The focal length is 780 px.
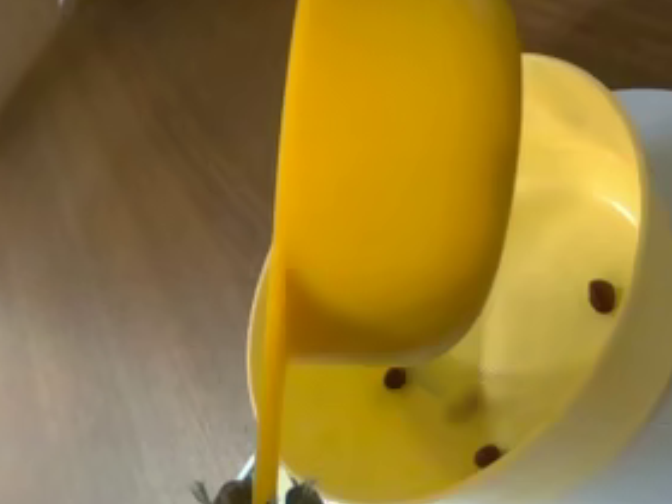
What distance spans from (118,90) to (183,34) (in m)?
0.087

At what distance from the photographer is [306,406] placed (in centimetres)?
21.7

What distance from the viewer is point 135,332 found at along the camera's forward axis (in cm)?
45.0

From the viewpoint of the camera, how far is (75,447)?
44.2 cm

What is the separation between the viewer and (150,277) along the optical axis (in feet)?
1.533

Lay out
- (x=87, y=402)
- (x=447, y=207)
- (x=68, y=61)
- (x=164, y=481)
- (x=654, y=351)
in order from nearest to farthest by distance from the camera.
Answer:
(x=447, y=207) < (x=654, y=351) < (x=164, y=481) < (x=87, y=402) < (x=68, y=61)

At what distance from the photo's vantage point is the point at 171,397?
0.396 m

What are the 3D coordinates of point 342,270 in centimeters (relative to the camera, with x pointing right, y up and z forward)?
(0.1, -0.2, 10.5)

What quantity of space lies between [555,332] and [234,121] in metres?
0.312

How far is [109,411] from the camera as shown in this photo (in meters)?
0.431

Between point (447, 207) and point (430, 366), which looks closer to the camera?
point (447, 207)

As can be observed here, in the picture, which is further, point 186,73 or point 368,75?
point 186,73

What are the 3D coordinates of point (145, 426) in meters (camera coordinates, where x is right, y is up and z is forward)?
(-0.100, -0.090, 0.400)

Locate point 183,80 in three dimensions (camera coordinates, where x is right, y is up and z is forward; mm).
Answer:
(-111, 125, 559)

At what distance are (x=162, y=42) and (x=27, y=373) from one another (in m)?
0.280

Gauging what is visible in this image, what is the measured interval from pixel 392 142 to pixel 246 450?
0.848ft

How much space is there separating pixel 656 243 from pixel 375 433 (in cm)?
9.3

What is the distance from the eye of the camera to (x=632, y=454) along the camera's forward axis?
0.184 meters

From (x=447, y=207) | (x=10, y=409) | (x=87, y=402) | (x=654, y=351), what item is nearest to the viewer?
(x=447, y=207)

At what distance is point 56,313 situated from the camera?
0.539 m

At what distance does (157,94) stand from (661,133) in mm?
435

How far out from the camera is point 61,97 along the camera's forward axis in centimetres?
75.3

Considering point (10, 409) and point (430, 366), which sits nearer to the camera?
point (430, 366)
